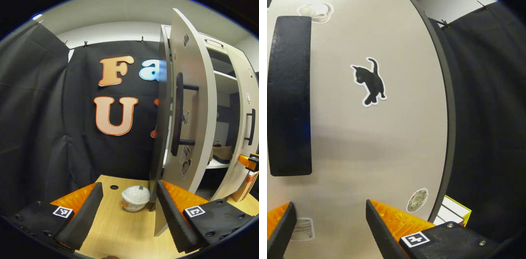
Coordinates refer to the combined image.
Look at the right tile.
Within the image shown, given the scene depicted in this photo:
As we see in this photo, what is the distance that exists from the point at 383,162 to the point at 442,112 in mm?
112

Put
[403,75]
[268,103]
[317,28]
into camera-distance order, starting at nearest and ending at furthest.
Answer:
[268,103] < [317,28] < [403,75]

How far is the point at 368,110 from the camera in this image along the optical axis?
0.492ft

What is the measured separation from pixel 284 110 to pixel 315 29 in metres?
0.105

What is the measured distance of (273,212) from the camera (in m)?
0.086

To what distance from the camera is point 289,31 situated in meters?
0.088

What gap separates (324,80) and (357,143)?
74mm

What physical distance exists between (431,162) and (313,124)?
156 mm

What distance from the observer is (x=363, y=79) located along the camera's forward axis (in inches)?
5.74

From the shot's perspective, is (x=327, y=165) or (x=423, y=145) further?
(x=423, y=145)

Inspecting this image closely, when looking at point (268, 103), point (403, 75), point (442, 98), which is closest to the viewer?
point (268, 103)

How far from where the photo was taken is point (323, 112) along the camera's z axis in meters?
0.126

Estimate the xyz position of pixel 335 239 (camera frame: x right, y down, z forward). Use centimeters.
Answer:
(-5.5, 15.5, 14.0)

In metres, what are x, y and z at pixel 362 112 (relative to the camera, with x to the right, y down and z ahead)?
(-0.032, -0.019, 0.146)

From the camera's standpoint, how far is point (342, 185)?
13.9 cm

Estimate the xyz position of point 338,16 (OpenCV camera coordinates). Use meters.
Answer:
(-0.046, -0.148, 0.129)

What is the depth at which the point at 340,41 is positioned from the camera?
131 millimetres

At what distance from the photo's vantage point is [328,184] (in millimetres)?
131

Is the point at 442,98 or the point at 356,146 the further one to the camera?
the point at 442,98

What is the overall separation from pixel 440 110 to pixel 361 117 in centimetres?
11.4

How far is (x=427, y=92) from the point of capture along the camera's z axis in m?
0.195

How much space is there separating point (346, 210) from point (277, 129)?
0.120 m
